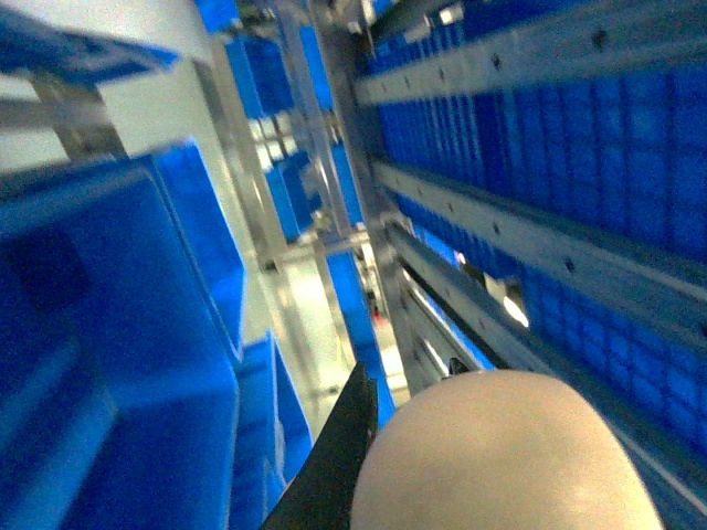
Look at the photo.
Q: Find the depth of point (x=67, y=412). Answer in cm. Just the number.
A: 49.8
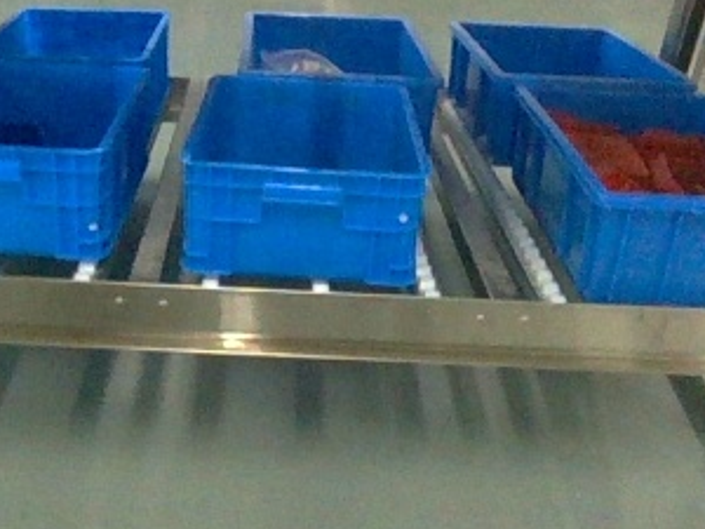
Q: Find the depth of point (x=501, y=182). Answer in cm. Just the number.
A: 170.9
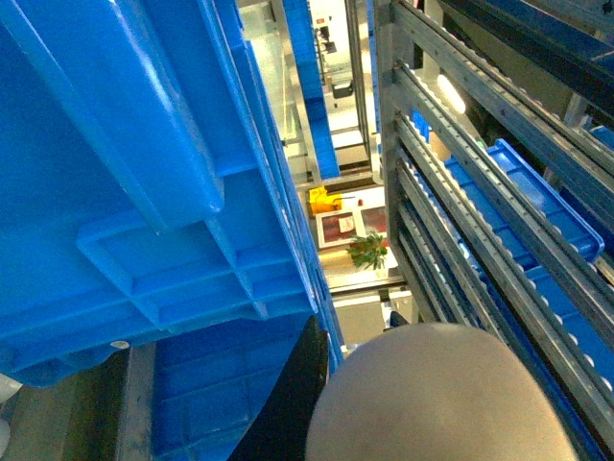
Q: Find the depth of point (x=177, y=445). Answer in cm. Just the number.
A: 29.1
